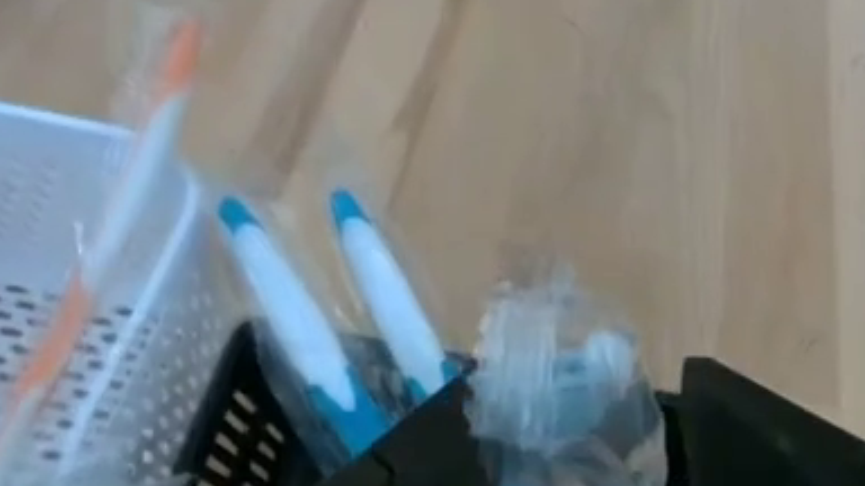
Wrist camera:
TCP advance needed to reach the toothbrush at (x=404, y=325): 3.7 inches
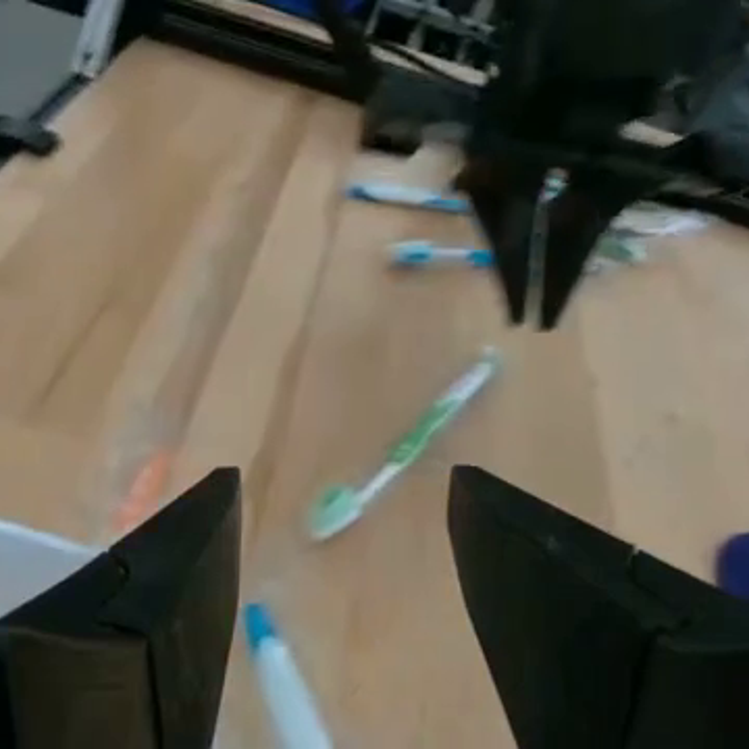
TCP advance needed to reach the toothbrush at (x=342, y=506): 7.5 inches
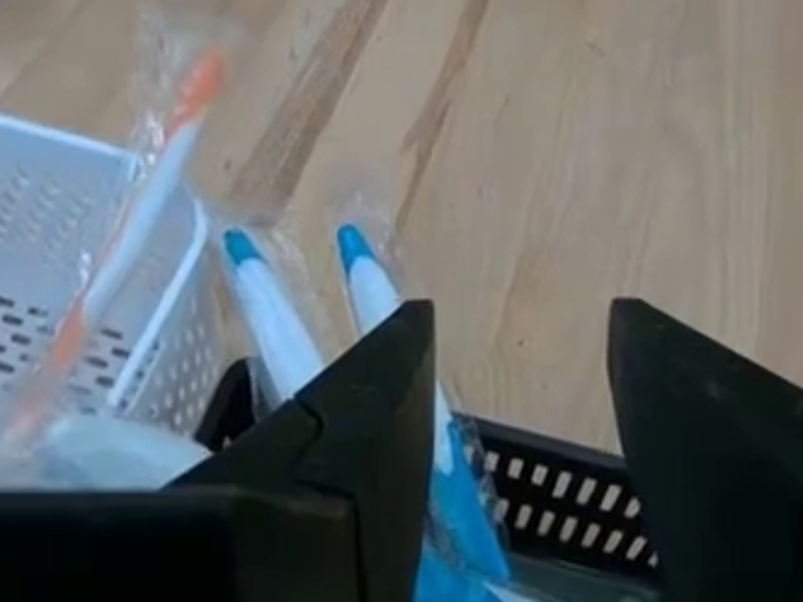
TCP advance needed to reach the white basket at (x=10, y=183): 5.0 inches
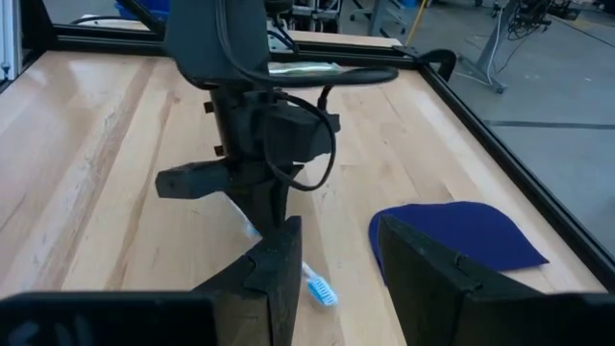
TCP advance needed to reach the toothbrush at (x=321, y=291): 5.1 inches
